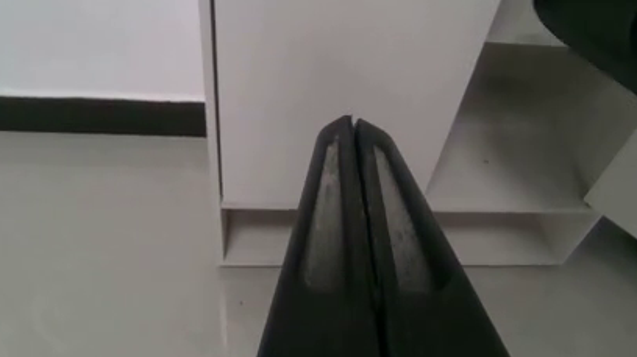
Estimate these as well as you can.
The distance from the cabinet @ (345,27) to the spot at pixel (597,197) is 320 millimeters.
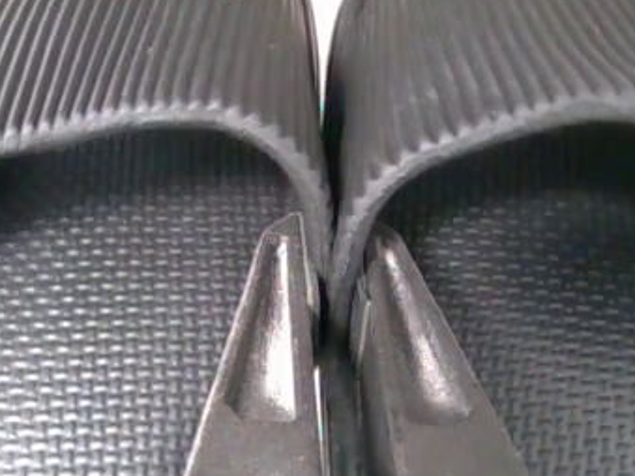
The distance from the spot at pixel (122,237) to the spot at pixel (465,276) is 74 millimeters.
